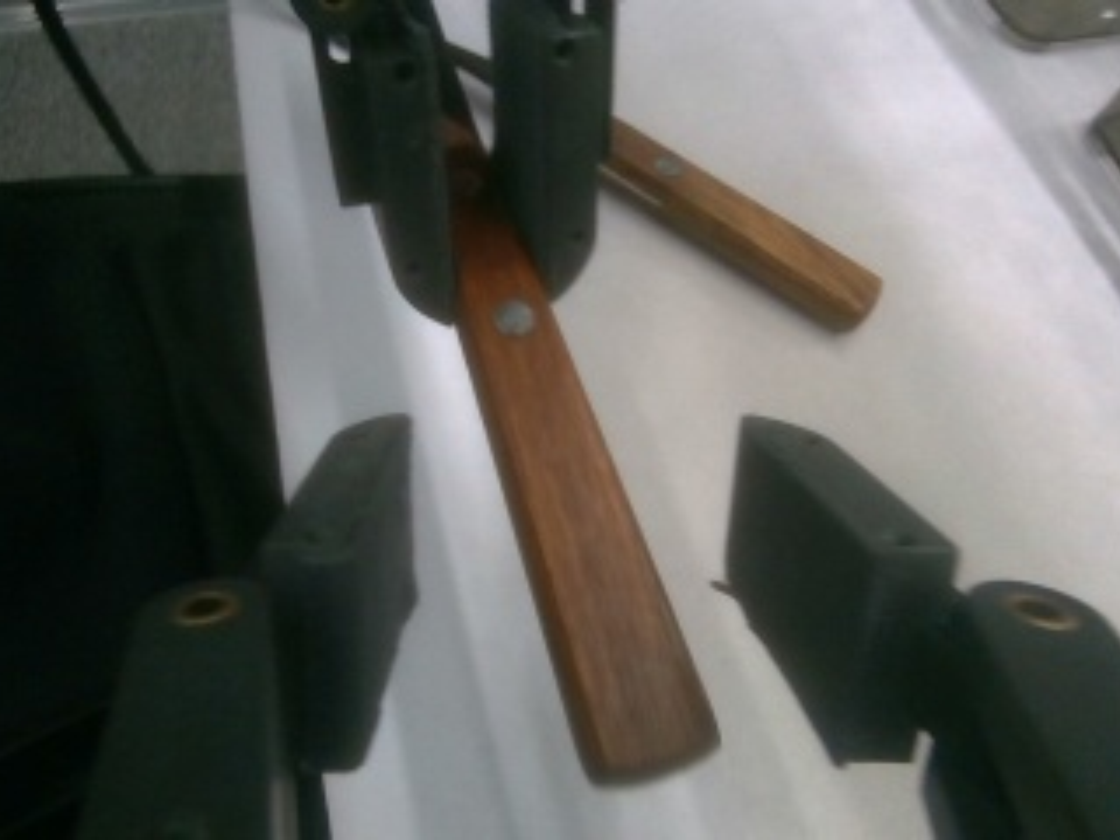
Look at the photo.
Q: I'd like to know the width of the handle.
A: Roughly 0.6 inches.
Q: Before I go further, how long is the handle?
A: Roughly 3.5 inches.
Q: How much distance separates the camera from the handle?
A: Roughly 3.9 inches.
